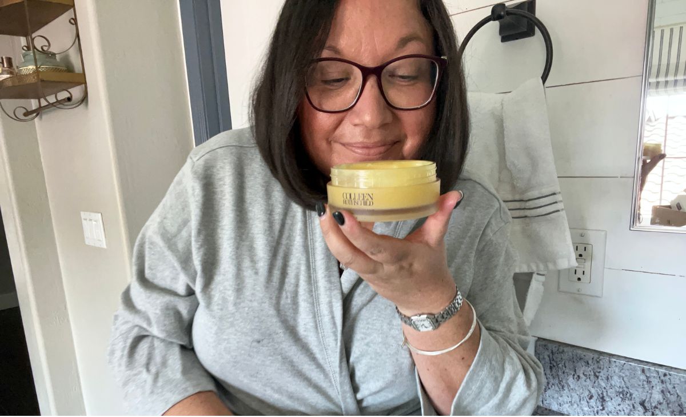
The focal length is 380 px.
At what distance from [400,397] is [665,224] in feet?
2.01

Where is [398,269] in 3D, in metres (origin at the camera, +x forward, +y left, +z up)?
(0.49, -0.07, -0.08)

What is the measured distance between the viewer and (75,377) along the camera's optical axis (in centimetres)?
150

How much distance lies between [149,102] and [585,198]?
1.18m

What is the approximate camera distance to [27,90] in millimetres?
1118

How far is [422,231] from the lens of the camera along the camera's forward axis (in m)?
0.51

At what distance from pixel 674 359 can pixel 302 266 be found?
0.78 metres

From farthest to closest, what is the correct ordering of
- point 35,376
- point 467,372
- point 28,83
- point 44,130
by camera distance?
point 35,376 > point 44,130 > point 28,83 > point 467,372

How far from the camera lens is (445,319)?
556 millimetres

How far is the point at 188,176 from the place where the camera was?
2.14ft

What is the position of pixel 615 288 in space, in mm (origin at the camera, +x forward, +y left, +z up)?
(816, -579, -171)

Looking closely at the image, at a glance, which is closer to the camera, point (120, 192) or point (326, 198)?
point (326, 198)

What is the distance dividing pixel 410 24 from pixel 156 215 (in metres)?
0.53

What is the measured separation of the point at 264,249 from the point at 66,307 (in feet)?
4.18

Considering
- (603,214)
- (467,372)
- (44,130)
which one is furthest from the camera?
(44,130)

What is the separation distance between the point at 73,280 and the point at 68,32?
85 cm

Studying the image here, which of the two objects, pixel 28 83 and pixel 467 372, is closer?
pixel 467 372

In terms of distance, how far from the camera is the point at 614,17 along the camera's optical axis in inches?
29.2

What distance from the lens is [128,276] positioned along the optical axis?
3.72 ft

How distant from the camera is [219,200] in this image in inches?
25.7

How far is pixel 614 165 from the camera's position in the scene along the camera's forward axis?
2.57ft

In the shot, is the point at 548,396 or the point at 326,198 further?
the point at 548,396

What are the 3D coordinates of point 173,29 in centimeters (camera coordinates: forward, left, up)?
(119, 52, 55)
